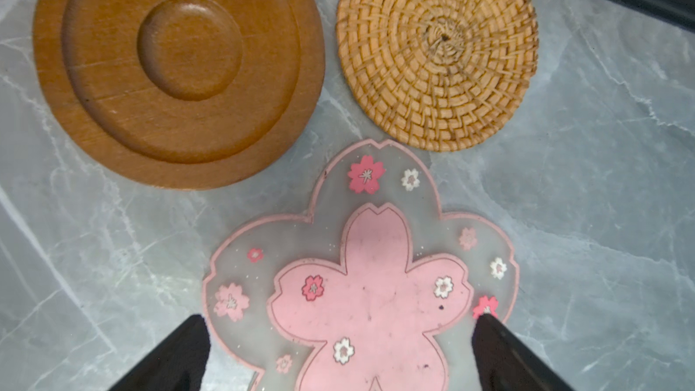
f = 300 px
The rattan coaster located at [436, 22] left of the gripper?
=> no
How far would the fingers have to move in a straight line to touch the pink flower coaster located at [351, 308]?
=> Approximately 5.1 cm.
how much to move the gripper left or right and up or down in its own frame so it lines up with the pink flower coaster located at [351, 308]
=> Shift 0.7 cm to the right and 3.6 cm down.
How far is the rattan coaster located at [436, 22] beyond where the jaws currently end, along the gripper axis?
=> Looks like 9.8 cm.
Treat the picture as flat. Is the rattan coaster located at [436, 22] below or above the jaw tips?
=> In the picture, the rattan coaster located at [436, 22] is above the jaw tips.
